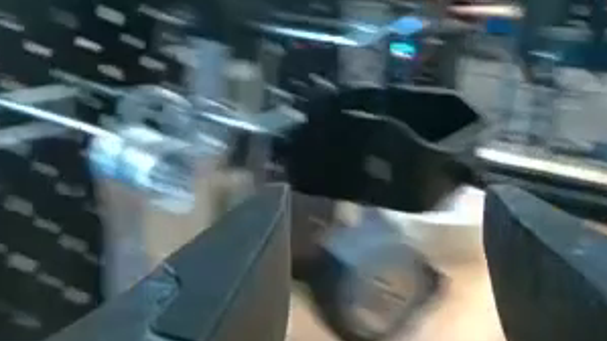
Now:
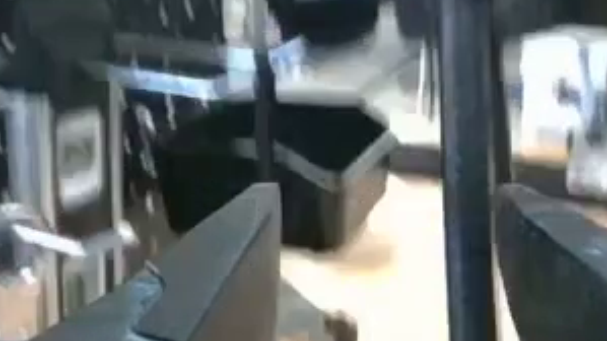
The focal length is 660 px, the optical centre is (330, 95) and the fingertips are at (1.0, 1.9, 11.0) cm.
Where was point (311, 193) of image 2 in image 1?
[411, 155]
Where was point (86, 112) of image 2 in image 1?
[244, 63]
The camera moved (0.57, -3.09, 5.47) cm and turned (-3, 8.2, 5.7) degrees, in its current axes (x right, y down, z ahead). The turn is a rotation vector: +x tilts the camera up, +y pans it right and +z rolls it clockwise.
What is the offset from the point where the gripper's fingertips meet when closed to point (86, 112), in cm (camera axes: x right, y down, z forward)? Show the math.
Match in image 1: (244, 63)
Lens distortion: small
Corrected for the turn = (244, 63) rotated by (3, -8.2, -5.7) degrees = (140, 41)
Parallax in y = 41 − 112 = -71 px
Pixels from centre = 41 − 95 = -54 px
Depth = (focal length × move down − pixels from centre × move ahead) / parallax = (660 × (-3.09) − (-54) × 5.47) / (-71) = (-2039.4 − (-295.38)) / (-71) = -1744.02 / (-71) = 24.6 cm
Right of the camera = (x − centre x) × depth / focal length = (86 − 330) × 24.6 / 660 = -9.1 cm
Down from the camera = (y − centre y) × depth / focal length = (112 − 95) × 24.6 / 660 = 0.6 cm
Offset = (right, down, depth) − fingertips = (-9.1, 0.6, 24.6) − (1.0, 1.9, 11.0) = (-10.1, -1.3, 13.6) cm
Is that point where the fingertips would close? no
